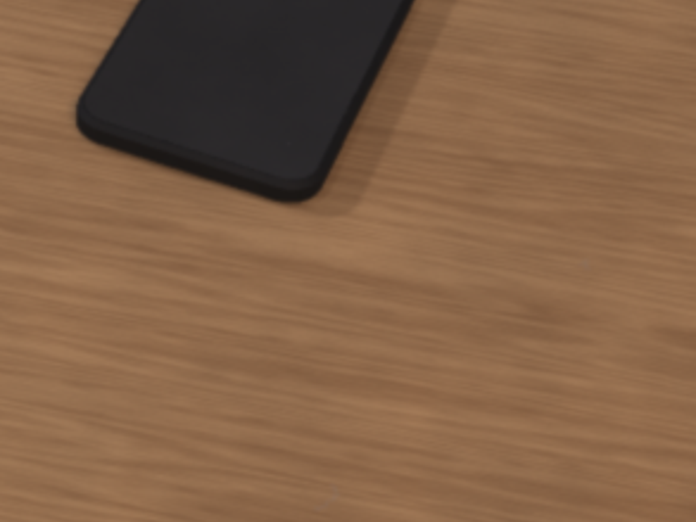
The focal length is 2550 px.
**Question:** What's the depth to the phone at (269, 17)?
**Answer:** 696 millimeters.

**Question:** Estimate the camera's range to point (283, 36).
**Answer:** 691 millimeters.

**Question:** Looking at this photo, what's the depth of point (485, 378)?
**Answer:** 625 millimeters.

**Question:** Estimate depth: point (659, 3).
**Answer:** 734 millimeters.

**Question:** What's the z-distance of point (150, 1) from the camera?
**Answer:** 695 millimeters.

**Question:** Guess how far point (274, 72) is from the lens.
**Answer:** 681 millimeters.

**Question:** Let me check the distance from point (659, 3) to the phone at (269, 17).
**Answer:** 116 millimeters.

